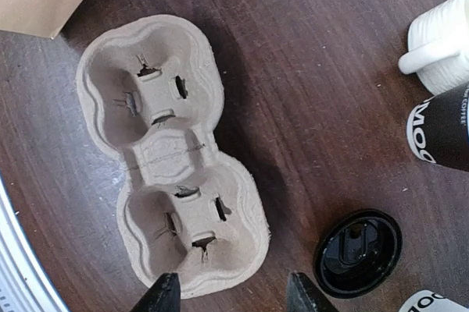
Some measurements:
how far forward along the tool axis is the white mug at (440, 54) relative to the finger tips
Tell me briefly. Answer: Looks like 4.3 inches.
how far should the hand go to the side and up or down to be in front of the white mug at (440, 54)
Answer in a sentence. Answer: That's 6.5 inches right and 3.6 inches up.
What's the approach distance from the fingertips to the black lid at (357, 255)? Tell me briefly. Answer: About 3.7 inches, forward only.
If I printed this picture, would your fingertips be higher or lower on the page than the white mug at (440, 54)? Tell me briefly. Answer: The fingertips are lower in the picture.
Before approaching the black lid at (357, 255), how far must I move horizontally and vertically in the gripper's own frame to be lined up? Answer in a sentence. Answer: Move the gripper 4.8 inches right and 3.7 inches down.
